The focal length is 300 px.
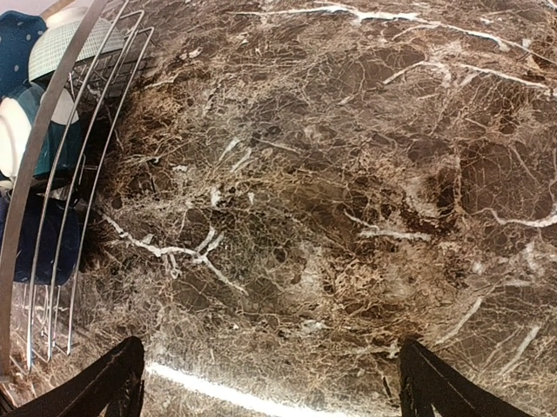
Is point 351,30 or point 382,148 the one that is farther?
point 351,30

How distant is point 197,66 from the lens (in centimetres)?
27.1

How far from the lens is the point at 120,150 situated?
283 millimetres

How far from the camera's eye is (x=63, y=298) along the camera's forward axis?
0.277m

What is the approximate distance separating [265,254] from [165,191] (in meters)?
0.108

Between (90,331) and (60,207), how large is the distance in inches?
5.17

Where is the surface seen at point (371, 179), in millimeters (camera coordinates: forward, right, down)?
(195, 69, -20)

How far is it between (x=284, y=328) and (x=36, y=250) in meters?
0.206

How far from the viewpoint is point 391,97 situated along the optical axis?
0.658ft

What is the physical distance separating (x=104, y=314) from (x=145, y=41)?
324mm

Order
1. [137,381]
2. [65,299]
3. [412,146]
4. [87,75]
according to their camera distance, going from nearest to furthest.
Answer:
[137,381] < [412,146] < [87,75] < [65,299]

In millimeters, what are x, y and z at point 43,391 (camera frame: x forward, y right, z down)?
(269, -307, 247)

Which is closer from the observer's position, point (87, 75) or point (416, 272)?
point (416, 272)

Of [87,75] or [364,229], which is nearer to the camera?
[364,229]

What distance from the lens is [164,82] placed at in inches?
11.12

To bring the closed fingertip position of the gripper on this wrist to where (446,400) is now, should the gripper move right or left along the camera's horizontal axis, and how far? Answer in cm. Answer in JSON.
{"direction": "right", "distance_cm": 4.8}

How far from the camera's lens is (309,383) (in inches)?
7.08

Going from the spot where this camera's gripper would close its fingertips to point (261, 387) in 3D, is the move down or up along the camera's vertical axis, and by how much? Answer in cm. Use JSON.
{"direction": "down", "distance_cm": 7.7}

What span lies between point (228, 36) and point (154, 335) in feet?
0.957

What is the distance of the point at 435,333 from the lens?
16.0 cm

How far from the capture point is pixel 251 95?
0.240 metres

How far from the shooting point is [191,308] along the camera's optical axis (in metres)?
0.220

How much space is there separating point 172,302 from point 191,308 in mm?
18

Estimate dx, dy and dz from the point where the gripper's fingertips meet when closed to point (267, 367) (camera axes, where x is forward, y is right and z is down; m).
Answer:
(0.098, -0.002, 0.060)

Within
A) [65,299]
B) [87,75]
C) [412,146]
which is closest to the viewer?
[412,146]

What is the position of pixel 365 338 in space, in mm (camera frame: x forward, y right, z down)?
(175, 62, 84)

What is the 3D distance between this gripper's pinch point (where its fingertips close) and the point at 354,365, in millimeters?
109
